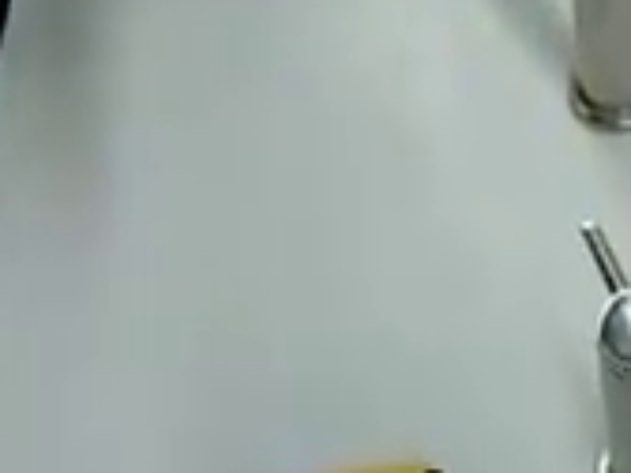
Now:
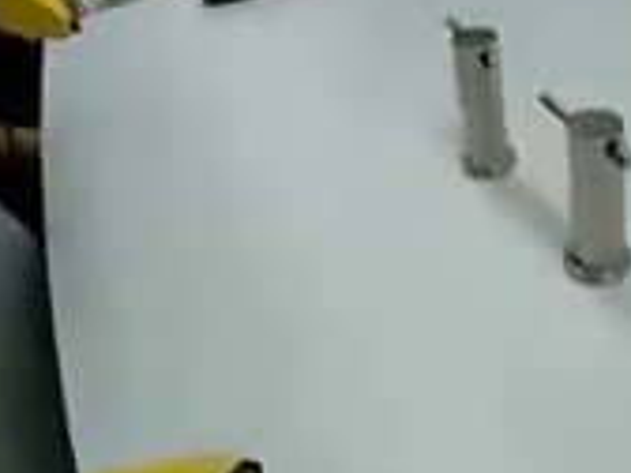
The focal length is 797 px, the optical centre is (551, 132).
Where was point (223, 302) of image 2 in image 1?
[157, 118]
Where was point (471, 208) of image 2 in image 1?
[470, 16]
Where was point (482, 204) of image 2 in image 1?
[484, 11]
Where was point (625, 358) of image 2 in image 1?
[623, 233]
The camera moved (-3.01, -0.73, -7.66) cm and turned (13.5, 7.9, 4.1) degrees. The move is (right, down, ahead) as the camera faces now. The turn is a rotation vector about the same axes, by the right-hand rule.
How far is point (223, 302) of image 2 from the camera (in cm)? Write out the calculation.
Match in image 1: (157, 118)
Lens distortion: too large to triangulate
Estimated depth ≈ 28.9 cm
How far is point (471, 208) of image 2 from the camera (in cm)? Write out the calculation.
Match in image 1: (470, 16)
Lens distortion: small
With the camera's turn undone = (470, 16) rotated by (-13.5, -7.9, -4.1) degrees = (356, 215)
Shift in x = 356 − 471 = -115 px
Pixels from centre = 356 − 551 = -195 px
Depth = (focal length × move right − pixels from centre × move ahead) / shift = (797 × (-3.01) − (-195) × (-7.66)) / (-115) = (-2398.97 − 1493.7) / (-115) = -3892.67 / (-115) = 33.8 cm
